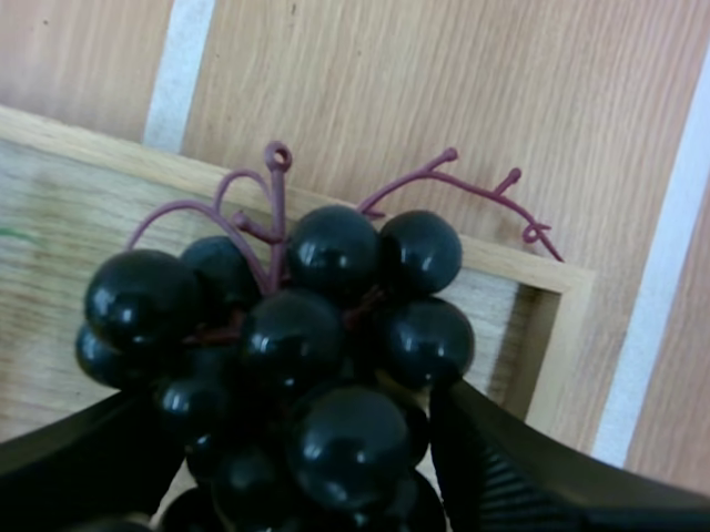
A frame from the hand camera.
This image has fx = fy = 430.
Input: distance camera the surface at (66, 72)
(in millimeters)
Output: about 128 mm
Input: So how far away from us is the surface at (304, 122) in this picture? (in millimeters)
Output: about 130 mm
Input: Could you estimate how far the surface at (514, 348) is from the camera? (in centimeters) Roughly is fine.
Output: about 13 cm
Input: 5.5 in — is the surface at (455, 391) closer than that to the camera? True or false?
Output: true
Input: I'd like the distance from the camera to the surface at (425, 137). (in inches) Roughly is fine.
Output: about 5 in
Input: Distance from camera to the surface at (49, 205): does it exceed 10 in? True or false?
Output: false
